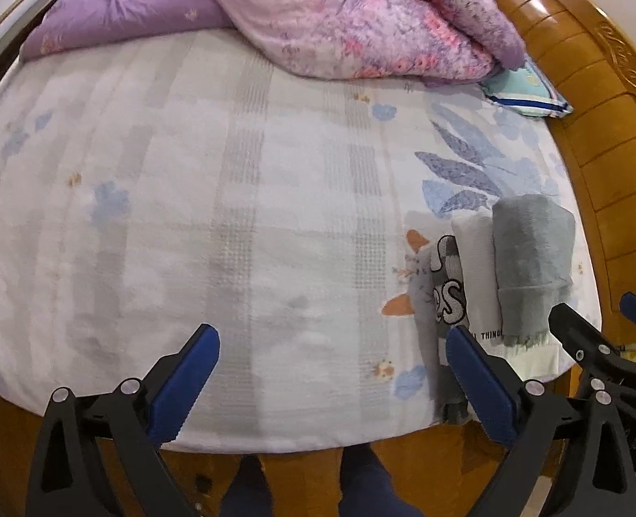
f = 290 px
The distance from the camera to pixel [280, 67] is 54.4 cm.
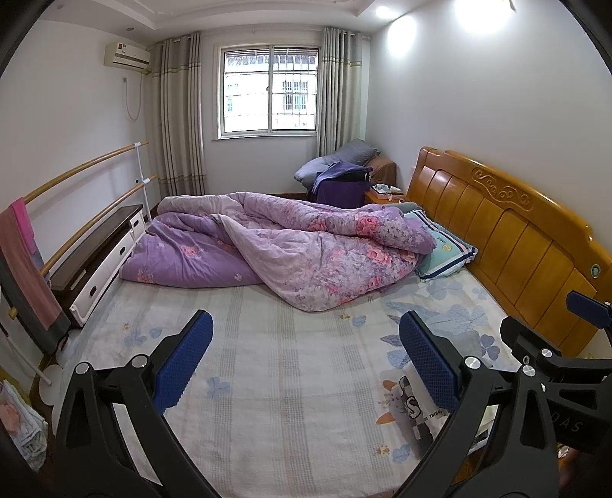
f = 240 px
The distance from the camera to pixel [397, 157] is 236.0 cm.
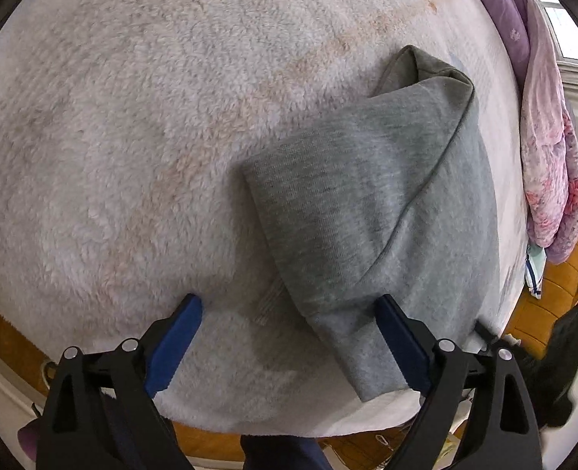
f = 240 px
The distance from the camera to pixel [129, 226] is 8.7 cm.
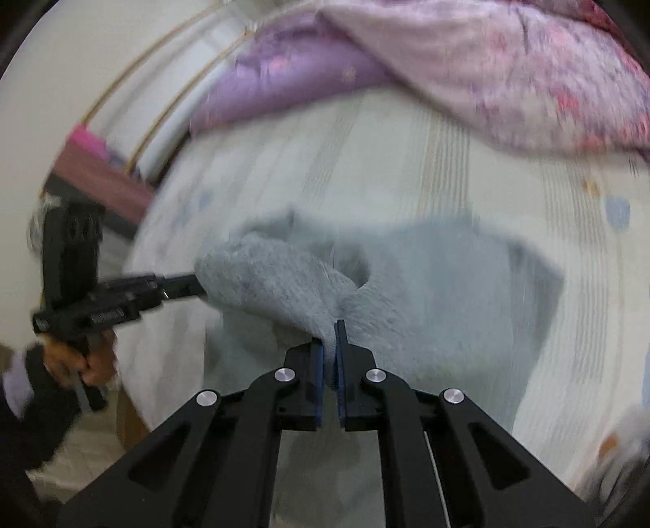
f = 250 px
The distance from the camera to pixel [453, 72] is 30.4 cm.
